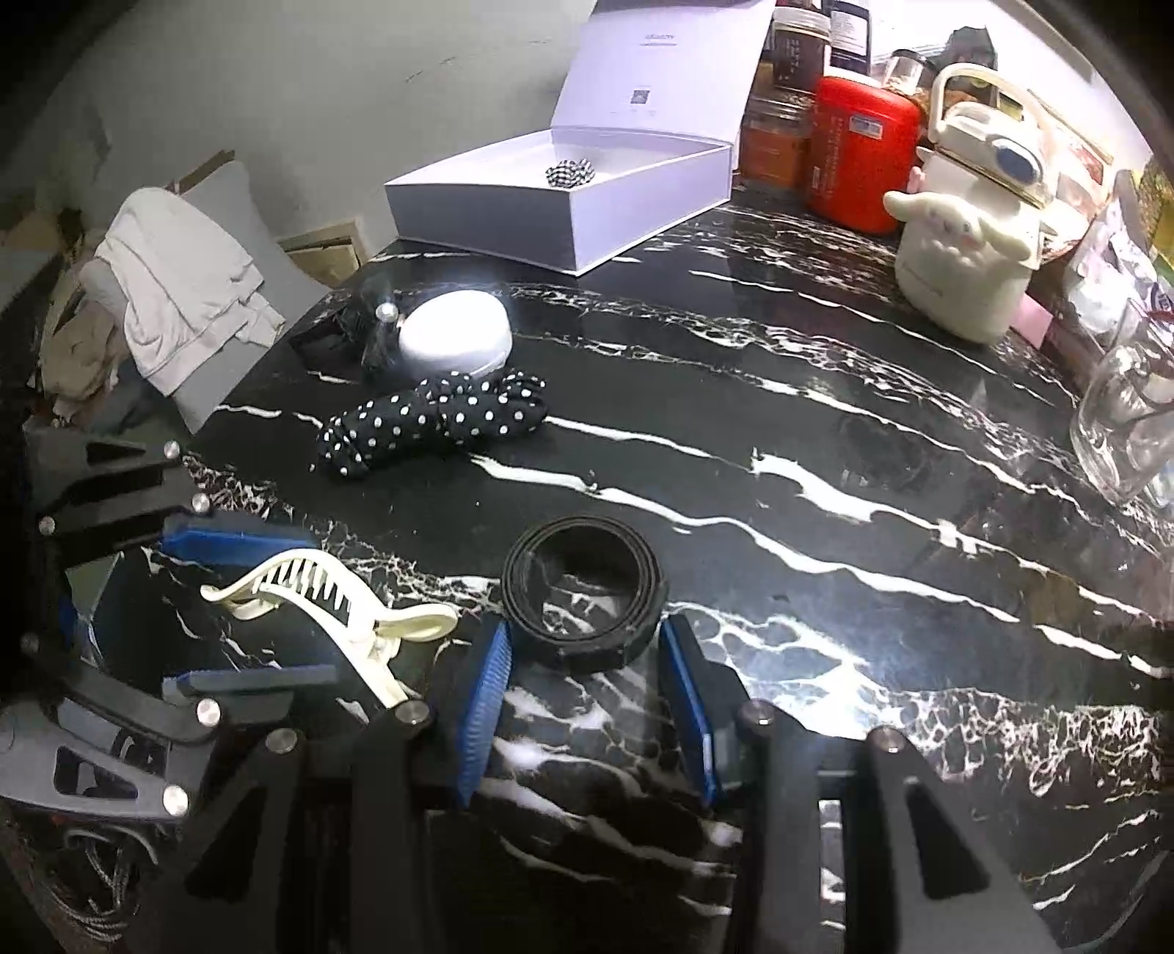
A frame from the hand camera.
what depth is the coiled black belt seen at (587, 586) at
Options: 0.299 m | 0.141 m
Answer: 0.141 m
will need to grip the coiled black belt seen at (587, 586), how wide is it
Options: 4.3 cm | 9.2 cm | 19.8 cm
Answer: 4.3 cm
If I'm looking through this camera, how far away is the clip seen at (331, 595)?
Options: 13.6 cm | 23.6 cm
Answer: 13.6 cm
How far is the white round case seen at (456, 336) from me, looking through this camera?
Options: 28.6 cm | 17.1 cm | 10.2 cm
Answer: 17.1 cm
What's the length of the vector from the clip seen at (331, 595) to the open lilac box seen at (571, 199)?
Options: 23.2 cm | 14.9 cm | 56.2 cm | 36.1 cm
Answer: 23.2 cm
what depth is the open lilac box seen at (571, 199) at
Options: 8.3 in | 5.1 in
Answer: 8.3 in
